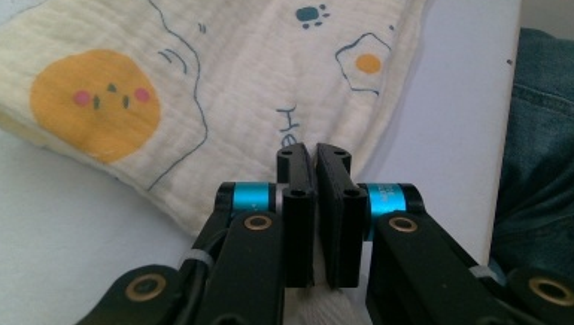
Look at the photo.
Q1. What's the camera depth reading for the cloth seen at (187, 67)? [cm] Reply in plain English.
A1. The depth is 11.2 cm.

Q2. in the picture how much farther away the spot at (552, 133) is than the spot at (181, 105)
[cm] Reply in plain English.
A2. 13.9 cm behind.

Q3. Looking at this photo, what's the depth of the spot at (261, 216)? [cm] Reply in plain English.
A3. That's 7.2 cm.

